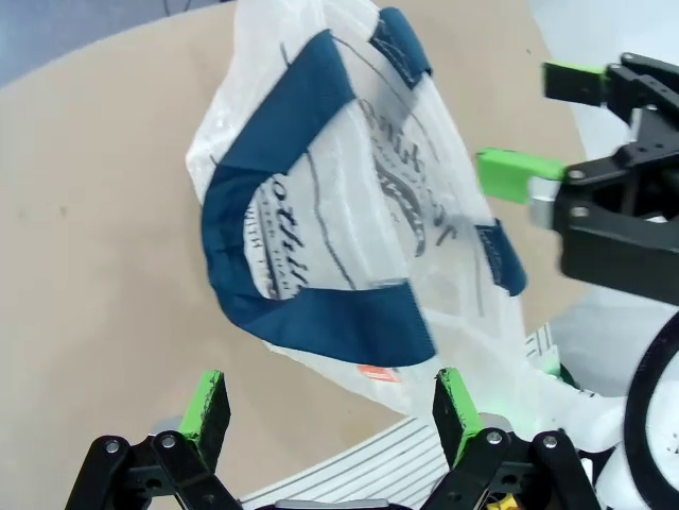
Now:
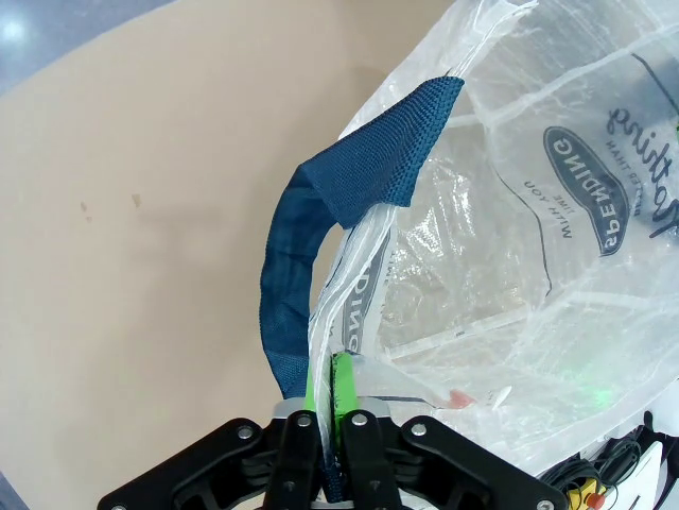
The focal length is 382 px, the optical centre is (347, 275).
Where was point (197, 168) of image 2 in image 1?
[116, 193]
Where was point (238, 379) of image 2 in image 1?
[144, 379]
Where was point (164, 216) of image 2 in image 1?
[87, 233]
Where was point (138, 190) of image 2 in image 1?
[67, 210]
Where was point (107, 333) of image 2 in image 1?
[38, 332]
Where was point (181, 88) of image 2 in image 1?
[108, 123]
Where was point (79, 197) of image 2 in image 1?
[21, 213]
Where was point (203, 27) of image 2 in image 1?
[130, 68]
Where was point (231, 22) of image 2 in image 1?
[154, 65]
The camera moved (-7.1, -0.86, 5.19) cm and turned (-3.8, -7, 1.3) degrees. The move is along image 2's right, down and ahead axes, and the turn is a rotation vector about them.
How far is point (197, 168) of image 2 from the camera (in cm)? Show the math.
In image 1: (116, 193)
Lens distortion: too large to triangulate
Estimated depth ≈ 33.8 cm
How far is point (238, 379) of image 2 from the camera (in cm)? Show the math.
In image 1: (144, 379)
Lens distortion: too large to triangulate
Estimated depth ≈ 36.8 cm
